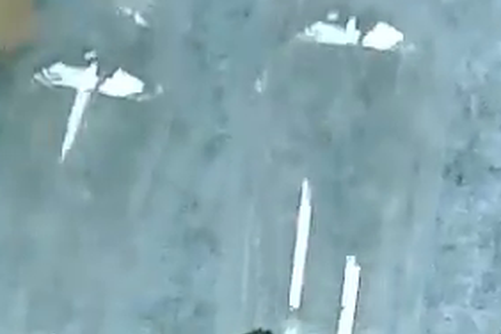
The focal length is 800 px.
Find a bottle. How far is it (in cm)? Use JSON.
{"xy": [343, 109], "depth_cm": 17.4}
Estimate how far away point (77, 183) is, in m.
0.179
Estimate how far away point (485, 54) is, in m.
0.170
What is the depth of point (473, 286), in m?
0.186
